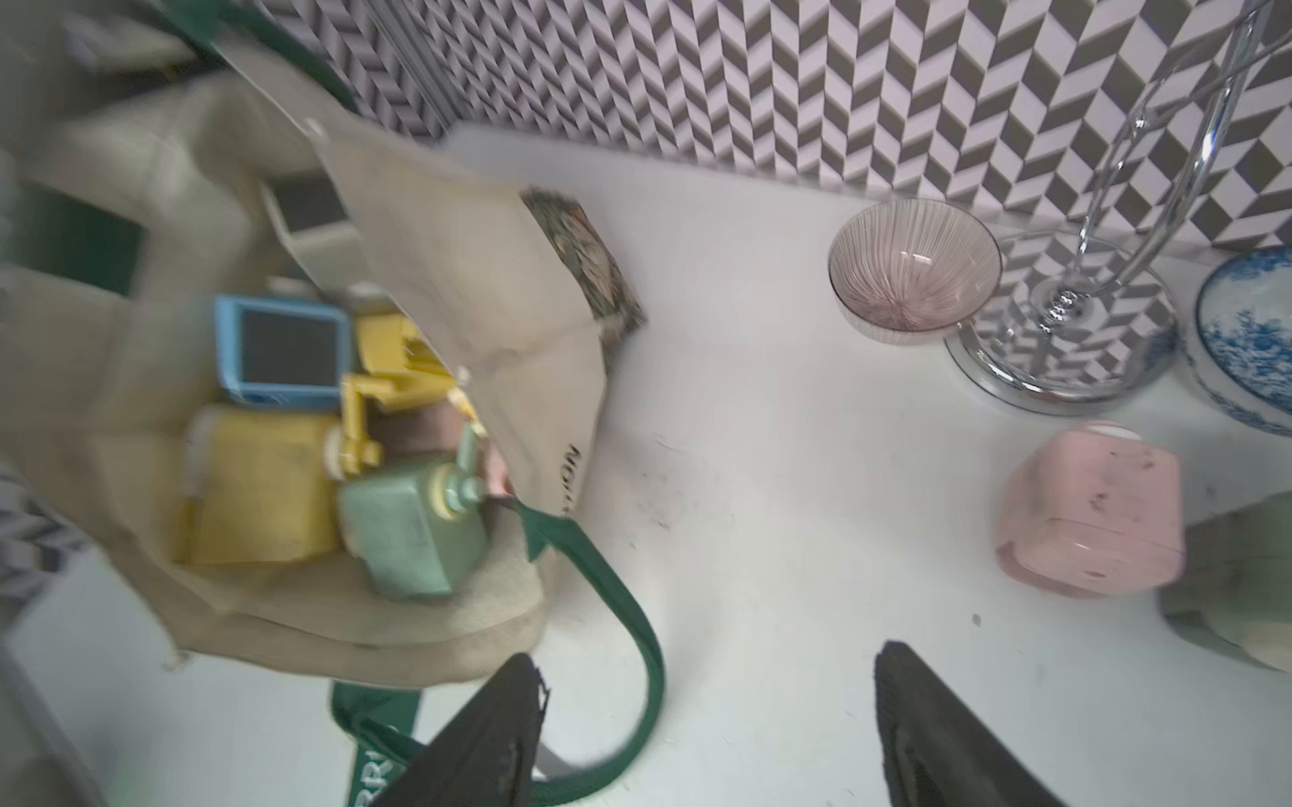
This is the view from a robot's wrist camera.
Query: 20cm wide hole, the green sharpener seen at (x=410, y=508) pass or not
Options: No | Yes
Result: Yes
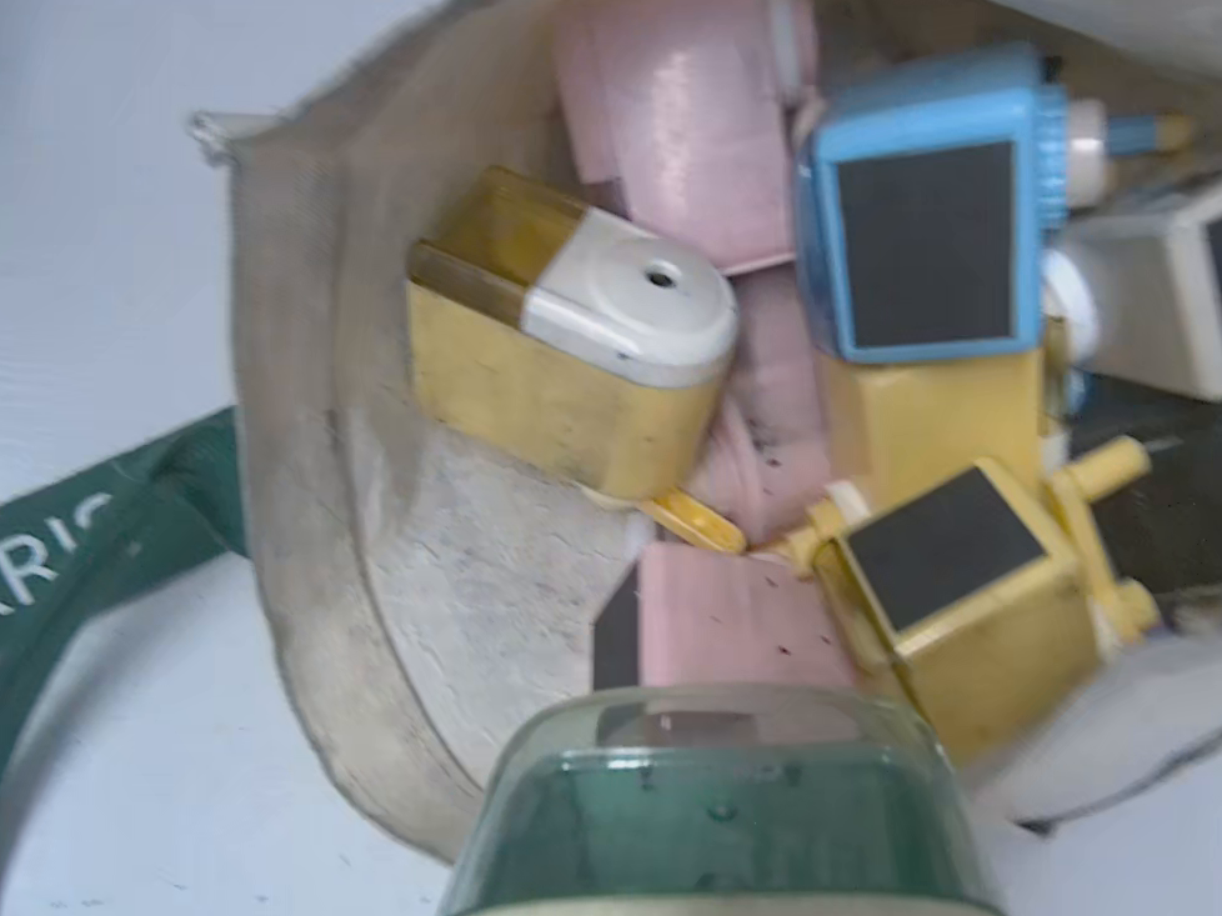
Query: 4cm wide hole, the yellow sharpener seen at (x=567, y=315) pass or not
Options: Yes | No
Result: No
